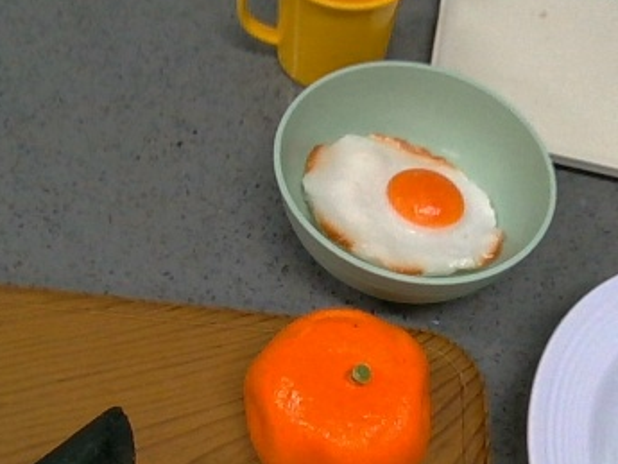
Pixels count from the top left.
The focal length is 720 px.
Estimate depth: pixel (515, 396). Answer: 33.5 centimeters
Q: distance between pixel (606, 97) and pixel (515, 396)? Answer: 23.5 centimeters
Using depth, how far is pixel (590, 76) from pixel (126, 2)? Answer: 30.7 centimeters
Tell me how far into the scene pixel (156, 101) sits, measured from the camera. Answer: 42.8 centimeters
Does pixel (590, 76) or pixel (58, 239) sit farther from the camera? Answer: pixel (590, 76)
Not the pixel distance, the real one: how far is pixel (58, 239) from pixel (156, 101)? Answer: 10.8 centimeters
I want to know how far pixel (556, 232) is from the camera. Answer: 39.9 centimeters
